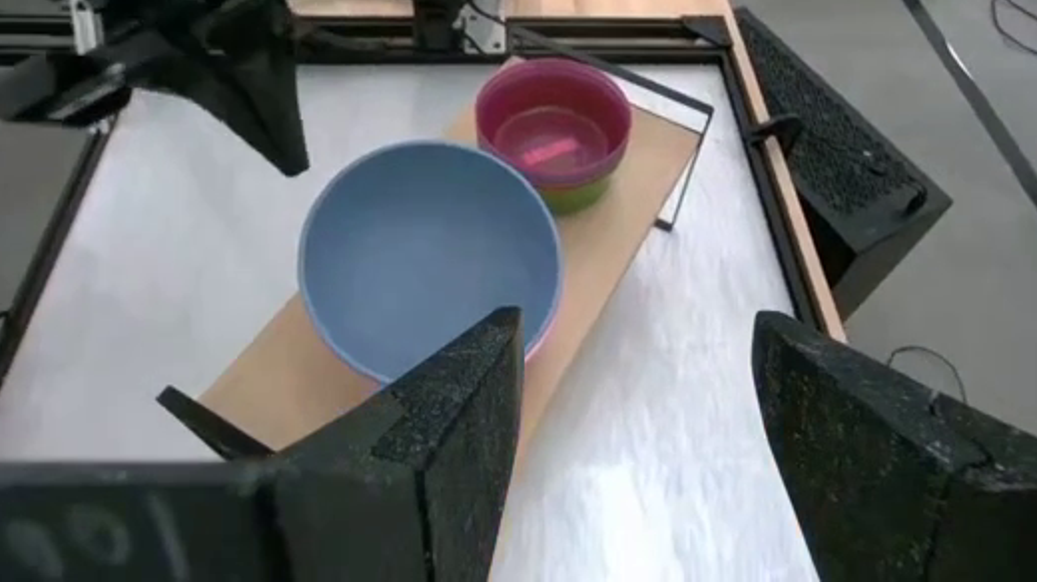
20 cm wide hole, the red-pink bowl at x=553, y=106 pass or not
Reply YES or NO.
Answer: YES.
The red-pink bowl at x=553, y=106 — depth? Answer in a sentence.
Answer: The red-pink bowl at x=553, y=106 sits 21.6 in from the camera.
